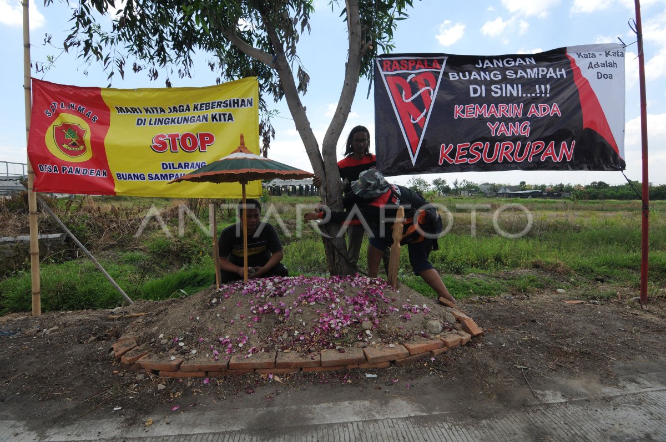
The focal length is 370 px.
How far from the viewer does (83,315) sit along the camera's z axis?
13.4 ft

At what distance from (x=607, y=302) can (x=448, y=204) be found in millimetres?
12816

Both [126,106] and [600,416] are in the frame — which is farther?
[126,106]

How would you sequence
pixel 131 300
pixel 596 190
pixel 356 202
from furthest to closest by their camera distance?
pixel 596 190 > pixel 131 300 > pixel 356 202

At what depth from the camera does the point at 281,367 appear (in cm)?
269

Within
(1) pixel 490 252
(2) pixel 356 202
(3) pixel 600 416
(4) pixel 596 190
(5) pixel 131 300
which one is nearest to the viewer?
(3) pixel 600 416

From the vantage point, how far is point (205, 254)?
7.48 m

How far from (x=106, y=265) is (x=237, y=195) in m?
3.61

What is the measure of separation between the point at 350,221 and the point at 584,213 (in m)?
17.5

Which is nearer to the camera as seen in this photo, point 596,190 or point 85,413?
point 85,413

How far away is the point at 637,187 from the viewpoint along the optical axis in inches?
942

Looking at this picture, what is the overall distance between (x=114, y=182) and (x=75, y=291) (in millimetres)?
1708

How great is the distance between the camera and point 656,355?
2.99 metres

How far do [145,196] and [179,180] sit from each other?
129 cm

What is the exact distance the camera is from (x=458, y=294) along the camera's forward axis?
4.88m

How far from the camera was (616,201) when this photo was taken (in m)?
29.1

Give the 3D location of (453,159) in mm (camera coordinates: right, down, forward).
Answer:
(1342, -688, 4152)

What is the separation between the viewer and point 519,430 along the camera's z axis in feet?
6.92

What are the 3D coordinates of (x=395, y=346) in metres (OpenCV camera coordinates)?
(0.48, 0.97, 2.87)

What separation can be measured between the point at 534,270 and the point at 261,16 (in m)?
5.52

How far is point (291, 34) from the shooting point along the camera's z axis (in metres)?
3.94

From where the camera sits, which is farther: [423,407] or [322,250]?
[322,250]

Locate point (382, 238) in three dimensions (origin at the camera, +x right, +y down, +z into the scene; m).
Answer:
(0.52, 0.19, 3.88)
